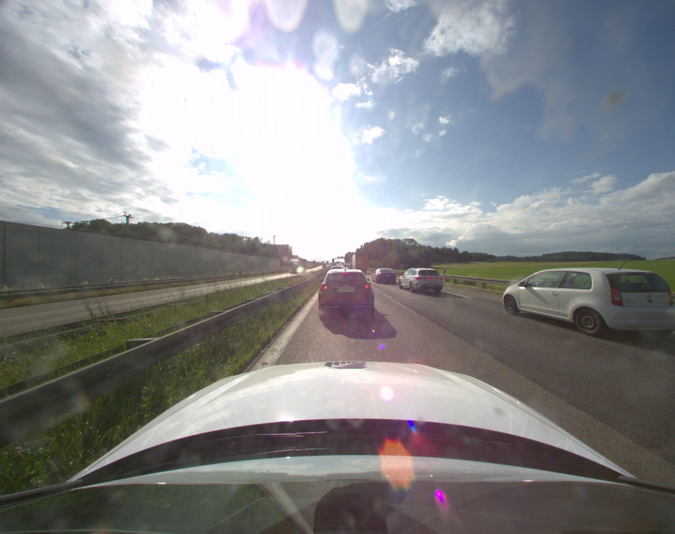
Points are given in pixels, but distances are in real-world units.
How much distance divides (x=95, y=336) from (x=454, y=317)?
8041 mm

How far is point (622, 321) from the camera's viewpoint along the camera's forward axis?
16.4ft

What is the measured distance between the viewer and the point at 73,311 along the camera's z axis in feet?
38.2

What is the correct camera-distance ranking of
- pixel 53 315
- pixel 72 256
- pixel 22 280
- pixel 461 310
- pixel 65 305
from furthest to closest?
pixel 72 256
pixel 22 280
pixel 65 305
pixel 53 315
pixel 461 310

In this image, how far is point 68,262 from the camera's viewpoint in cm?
2332

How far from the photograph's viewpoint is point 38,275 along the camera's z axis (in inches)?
826

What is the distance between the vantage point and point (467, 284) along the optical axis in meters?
18.6

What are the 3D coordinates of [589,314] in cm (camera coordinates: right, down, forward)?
(540, 106, 552)

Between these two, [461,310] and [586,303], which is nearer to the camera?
[586,303]

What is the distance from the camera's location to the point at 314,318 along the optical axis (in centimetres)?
771

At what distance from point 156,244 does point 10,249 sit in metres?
15.7

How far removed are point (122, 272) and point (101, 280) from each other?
2663 millimetres

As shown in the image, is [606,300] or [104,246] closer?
[606,300]

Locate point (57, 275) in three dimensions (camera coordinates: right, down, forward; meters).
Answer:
(-25.18, 0.85, 22.37)

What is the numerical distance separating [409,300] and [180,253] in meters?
40.7

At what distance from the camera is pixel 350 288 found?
7592 millimetres

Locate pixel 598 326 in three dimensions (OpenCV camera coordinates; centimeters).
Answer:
(533, 126, 526)

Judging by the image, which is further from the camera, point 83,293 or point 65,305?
point 83,293

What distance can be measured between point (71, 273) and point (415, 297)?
3089cm

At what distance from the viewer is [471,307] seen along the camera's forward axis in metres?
9.23

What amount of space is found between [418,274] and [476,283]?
26.1 feet

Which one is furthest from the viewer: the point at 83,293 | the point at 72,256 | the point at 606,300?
the point at 72,256

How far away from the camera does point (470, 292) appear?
47.0ft
